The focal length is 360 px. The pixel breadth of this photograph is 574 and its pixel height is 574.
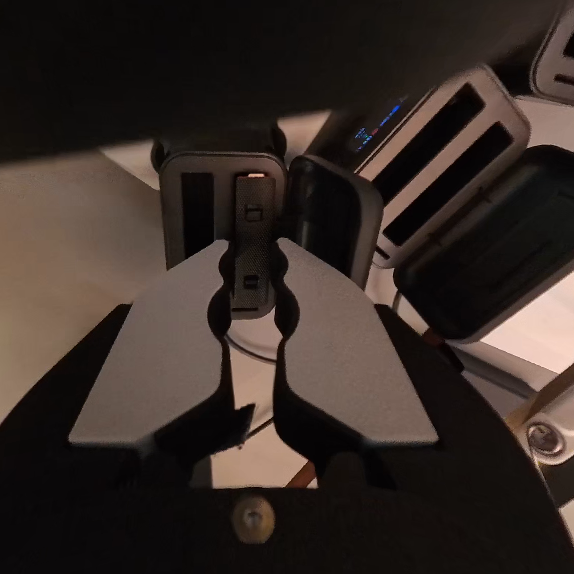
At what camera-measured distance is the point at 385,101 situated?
144mm

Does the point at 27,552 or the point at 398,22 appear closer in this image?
the point at 398,22

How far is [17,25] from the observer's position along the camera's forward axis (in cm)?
1.9

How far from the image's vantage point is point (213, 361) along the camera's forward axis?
0.256ft

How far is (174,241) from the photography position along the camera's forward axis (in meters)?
0.14

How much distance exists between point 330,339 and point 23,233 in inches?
6.98

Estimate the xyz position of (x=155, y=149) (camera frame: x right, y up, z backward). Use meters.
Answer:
(-0.050, 0.052, -0.129)

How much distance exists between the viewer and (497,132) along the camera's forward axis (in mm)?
142

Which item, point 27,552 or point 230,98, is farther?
point 27,552

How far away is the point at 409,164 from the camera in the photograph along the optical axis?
144 mm

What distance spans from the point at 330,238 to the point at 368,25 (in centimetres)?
10.4

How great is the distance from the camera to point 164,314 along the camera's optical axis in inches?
3.52

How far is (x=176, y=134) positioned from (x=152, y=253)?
8.4 centimetres

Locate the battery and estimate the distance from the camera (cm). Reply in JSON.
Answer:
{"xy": [254, 210], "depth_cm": 13.1}

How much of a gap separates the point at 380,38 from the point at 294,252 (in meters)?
0.10

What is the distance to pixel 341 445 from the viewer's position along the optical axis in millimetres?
68

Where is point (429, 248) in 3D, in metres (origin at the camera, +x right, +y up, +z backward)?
(0.062, 0.018, -0.165)

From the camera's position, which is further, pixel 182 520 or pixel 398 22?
pixel 182 520
